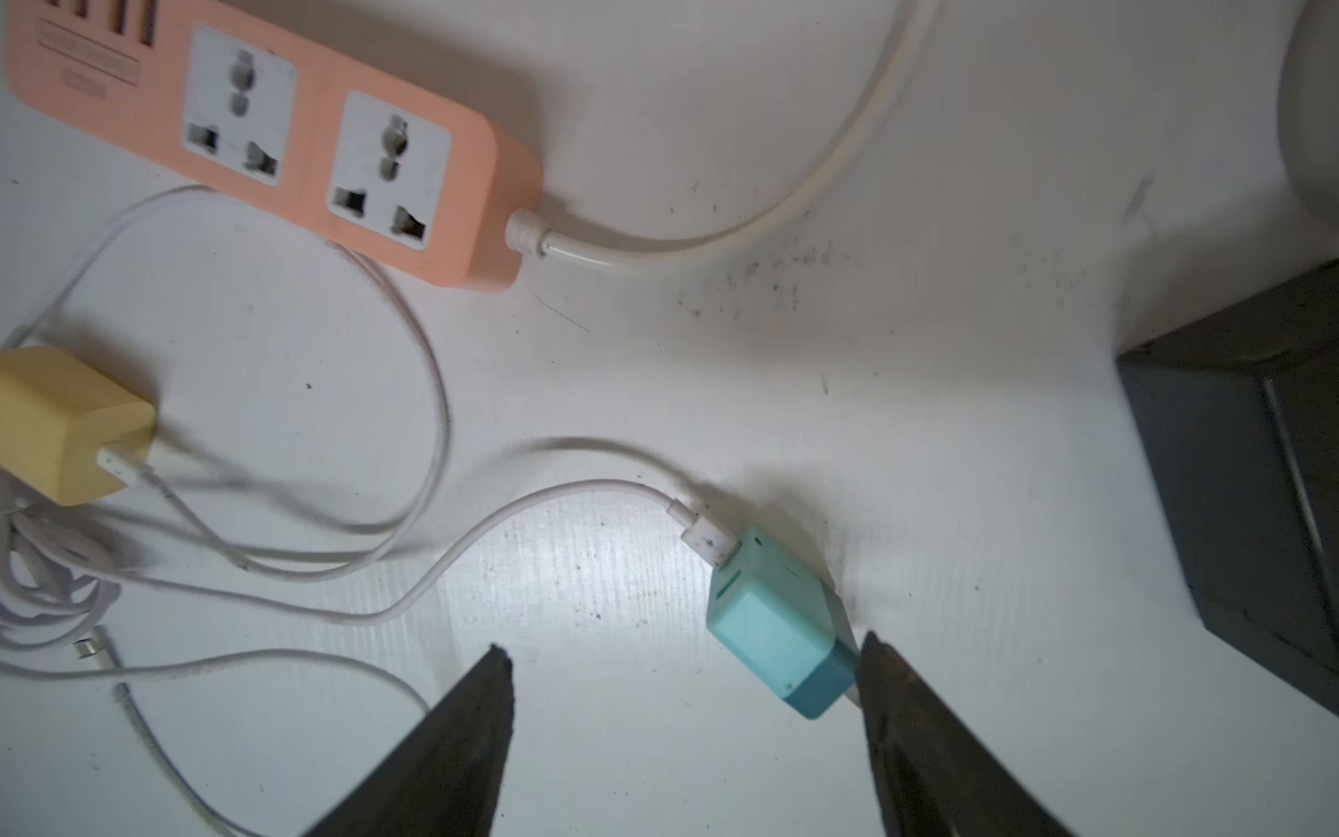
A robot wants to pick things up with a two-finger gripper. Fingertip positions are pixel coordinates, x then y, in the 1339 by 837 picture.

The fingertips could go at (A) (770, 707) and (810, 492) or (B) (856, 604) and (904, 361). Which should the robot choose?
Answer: A

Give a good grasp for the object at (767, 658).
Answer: [[732, 665], [764, 503]]

